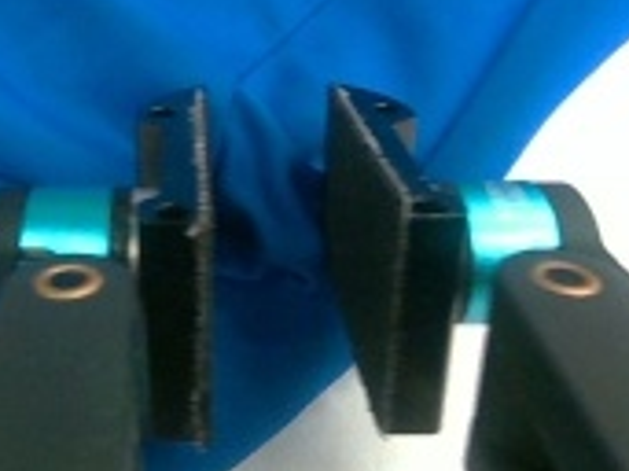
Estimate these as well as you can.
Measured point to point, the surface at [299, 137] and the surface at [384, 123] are 0.04 meters apart.
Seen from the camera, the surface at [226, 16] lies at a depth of 0.15 meters.
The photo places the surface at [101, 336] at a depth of 0.06 meters.
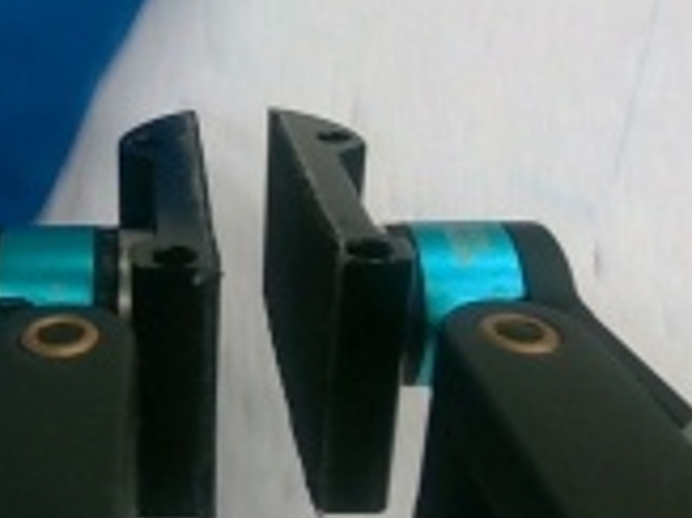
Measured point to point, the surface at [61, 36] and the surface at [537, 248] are 0.08 meters apart.
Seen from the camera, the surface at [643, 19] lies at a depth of 0.17 meters.
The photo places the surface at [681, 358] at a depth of 0.15 meters.
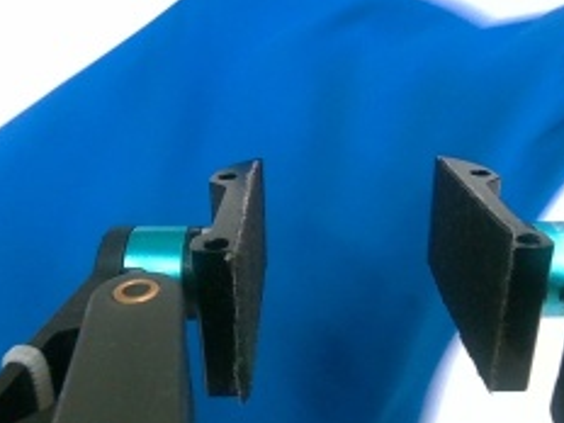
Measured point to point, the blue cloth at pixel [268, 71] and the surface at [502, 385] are 0.14 meters apart.
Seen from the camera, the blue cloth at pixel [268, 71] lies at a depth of 0.20 meters.
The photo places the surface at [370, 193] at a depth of 0.18 meters.
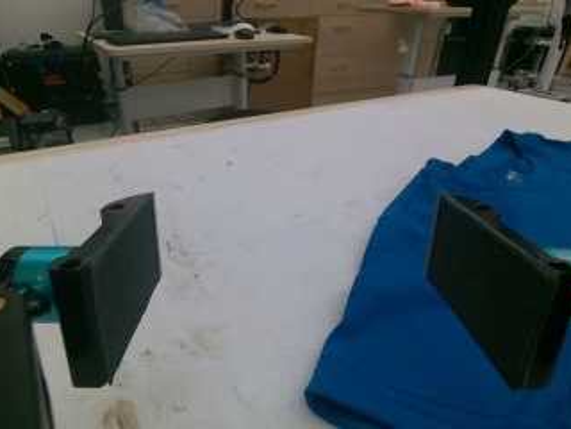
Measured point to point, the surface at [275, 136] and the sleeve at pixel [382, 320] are 0.26 meters apart.
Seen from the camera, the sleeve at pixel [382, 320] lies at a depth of 0.18 meters.
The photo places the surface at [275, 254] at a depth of 0.22 meters.
